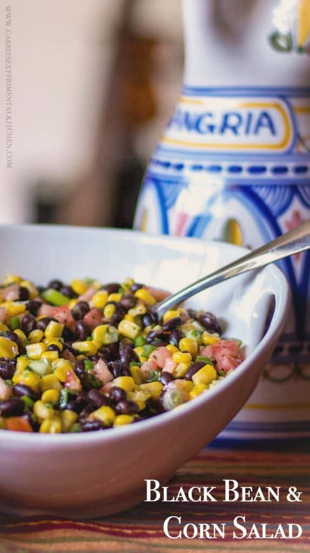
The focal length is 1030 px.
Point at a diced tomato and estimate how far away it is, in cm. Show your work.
Pixel: (223, 354)
Edge pixels: (203, 348), (241, 361)
Size in the image = sqrt((241 - 203)**2 + (361 - 348)**2) = 40 px
True size ~ 1.8 cm
Depth = focal length * true size / size in the image = 1030 * 1.8 / 40 = 46.4 cm
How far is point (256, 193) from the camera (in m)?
0.529
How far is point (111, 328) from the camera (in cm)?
48.2
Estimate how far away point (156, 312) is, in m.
0.510
